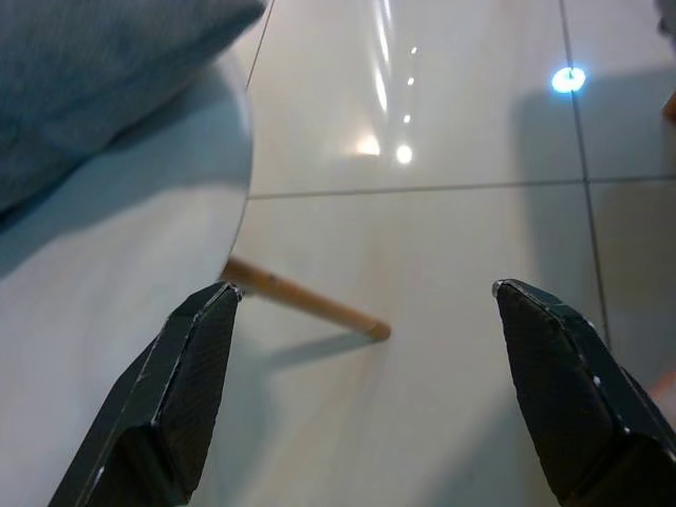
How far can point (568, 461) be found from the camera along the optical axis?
7.6cm

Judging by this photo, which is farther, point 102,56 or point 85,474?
point 102,56

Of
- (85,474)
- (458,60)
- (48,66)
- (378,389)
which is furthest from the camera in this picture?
(458,60)

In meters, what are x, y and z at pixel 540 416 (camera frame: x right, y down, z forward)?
(0.040, 0.033, 0.088)

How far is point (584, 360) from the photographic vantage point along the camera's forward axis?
7.5 cm

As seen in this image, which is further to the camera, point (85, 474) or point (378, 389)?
point (378, 389)

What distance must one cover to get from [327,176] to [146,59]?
1.975 feet

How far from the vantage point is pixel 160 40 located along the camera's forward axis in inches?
5.81

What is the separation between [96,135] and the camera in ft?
0.59

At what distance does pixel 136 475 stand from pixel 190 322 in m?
0.03

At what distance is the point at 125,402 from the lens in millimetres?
68

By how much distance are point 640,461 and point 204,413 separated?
73mm

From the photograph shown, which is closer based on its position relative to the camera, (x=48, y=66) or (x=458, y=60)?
(x=48, y=66)

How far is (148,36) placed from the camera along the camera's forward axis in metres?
0.15

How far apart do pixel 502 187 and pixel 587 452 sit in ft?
1.98

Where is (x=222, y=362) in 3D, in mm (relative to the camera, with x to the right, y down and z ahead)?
(-27, 24, 96)

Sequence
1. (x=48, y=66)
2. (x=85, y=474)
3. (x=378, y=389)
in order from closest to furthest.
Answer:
(x=85, y=474), (x=48, y=66), (x=378, y=389)

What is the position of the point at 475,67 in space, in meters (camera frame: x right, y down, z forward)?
(0.241, -0.337, 0.773)

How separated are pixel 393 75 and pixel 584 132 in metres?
0.35

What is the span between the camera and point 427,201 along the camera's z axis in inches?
25.79

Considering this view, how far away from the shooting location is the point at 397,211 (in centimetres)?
66.3

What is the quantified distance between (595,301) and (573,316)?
507 mm

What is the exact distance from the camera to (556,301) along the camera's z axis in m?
0.09
